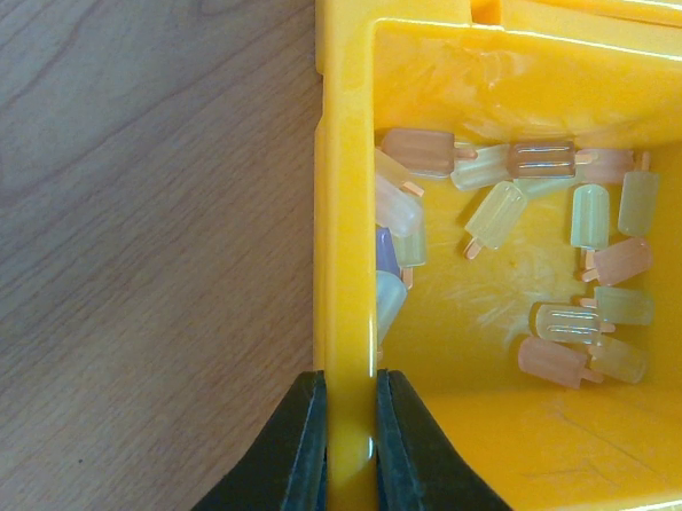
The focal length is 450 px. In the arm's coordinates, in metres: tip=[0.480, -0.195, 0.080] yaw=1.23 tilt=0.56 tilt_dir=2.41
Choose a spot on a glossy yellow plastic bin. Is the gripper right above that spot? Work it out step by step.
Glossy yellow plastic bin: pixel (488, 69)
Going straight down, the gripper lands at: (352, 399)
Offset right in the picture ≈ 0.038 m
Offset up in the picture ≈ 0.079 m
Picture right, in the arm's axes = (cos(yaw), sin(yaw)) = (cos(1.23), sin(1.23)) = (0.334, 0.942)
Picture up, in the arm's axes = (-sin(yaw), cos(yaw)) = (-0.942, 0.334)
Move = offset right * picture right + offset up * picture up = 0.038 * (0.334, 0.942) + 0.079 * (-0.942, 0.334) = (-0.062, 0.062) m
Goal = tip + move = (0.480, -0.195) + (-0.062, 0.062) = (0.418, -0.133) m
Distance to move = sqrt((-0.062)^2 + 0.062^2) = 0.088 m
Lined up (within 0.02 m)? 0.088 >= 0.02, so no
